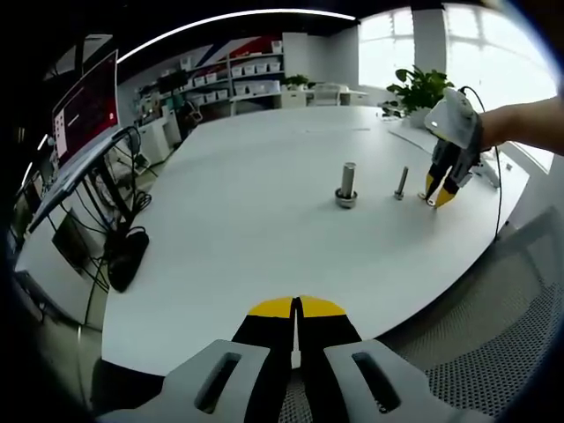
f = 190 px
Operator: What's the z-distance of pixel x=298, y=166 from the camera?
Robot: The camera is 39.5cm from pixel x=298, y=166.
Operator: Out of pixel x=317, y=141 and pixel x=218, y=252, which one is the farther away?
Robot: Farther: pixel x=317, y=141
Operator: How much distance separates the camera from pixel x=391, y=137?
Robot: 57.1cm, roughly.
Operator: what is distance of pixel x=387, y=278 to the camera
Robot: Close to 18.5cm.
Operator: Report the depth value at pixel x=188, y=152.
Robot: That's 56.2cm.
